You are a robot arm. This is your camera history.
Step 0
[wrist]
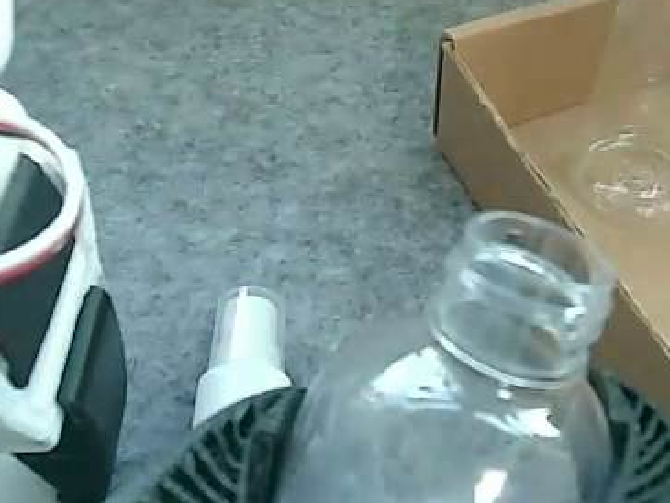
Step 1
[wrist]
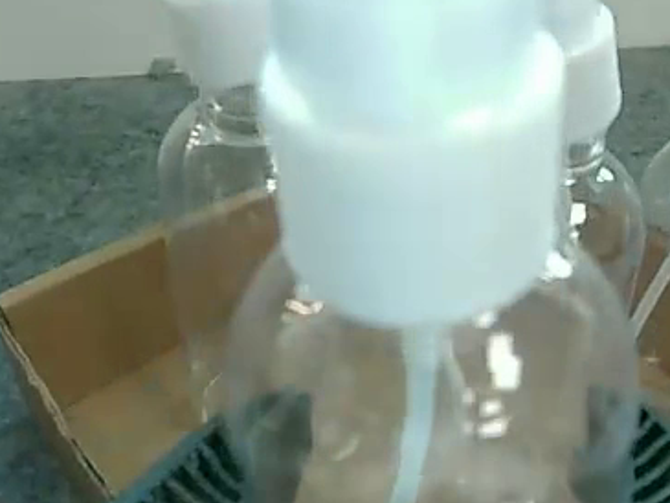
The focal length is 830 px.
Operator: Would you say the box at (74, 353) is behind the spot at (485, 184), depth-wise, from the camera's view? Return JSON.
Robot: {"estimate": true}
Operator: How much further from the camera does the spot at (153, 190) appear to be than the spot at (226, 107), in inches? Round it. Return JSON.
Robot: {"estimate_in": 6}
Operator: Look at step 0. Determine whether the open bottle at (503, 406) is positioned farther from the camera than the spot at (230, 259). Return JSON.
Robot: {"estimate": false}
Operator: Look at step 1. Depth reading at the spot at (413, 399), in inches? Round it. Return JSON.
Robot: {"estimate_in": 3}
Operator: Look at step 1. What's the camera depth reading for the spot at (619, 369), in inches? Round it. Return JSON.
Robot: {"estimate_in": 4}
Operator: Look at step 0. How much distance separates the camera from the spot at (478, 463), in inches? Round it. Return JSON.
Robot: {"estimate_in": 4}
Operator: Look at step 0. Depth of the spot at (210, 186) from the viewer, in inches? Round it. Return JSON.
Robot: {"estimate_in": 10}
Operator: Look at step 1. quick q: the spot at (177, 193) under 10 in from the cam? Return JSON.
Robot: {"estimate": true}
